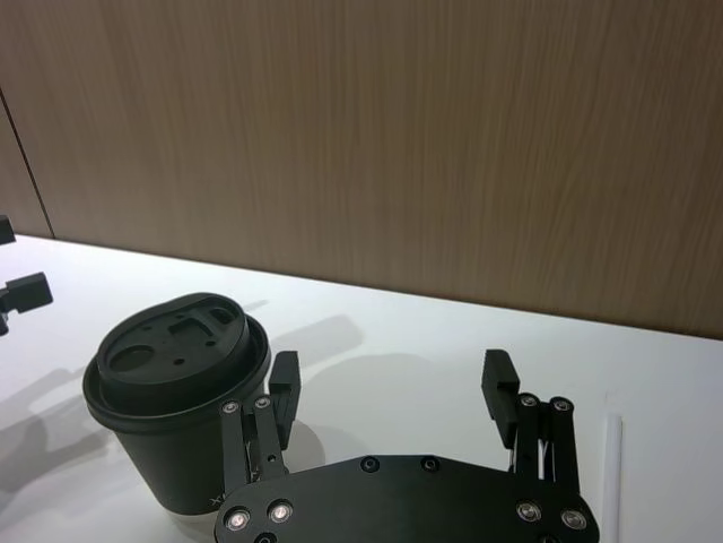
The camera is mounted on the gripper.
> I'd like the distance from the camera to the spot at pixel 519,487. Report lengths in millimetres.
I'd estimate 107 millimetres.
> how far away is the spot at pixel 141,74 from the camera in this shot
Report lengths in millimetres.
Maybe 440 millimetres.
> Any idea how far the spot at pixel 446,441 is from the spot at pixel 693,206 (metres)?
Just about 0.261 metres.
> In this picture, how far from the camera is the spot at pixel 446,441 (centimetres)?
I'd say 29.1 centimetres.
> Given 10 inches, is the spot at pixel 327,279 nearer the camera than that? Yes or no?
no
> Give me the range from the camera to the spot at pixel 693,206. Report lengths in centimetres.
The camera is 33.8 centimetres from the spot at pixel 693,206.
